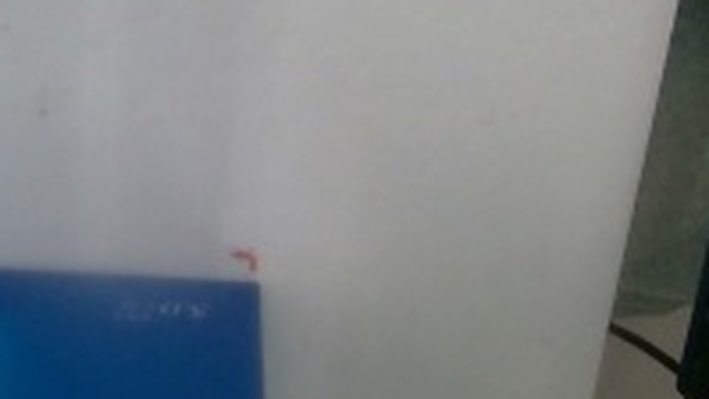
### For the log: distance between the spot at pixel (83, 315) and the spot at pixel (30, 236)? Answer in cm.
4.9

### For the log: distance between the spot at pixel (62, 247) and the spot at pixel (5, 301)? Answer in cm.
3.4

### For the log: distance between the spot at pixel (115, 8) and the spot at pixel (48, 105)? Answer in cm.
4.3

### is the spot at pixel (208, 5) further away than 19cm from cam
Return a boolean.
True

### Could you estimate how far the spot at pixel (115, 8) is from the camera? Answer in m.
0.259

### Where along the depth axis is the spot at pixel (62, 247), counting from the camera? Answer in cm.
28.3

